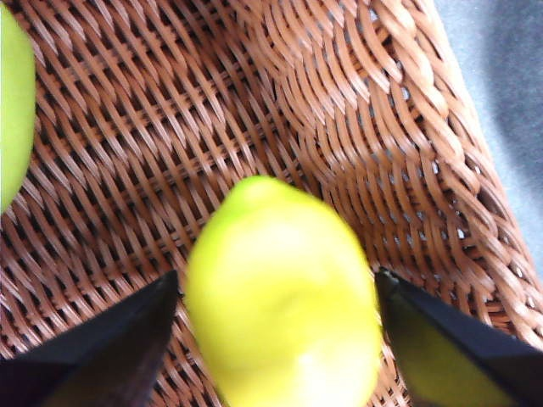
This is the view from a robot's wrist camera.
Compute the depth of the lemon near (283, 296) in camera coordinates.
=> 97 mm.
How far do I shift left or right to line up with the green apple near (13, 110)?
=> Left by 64 mm.
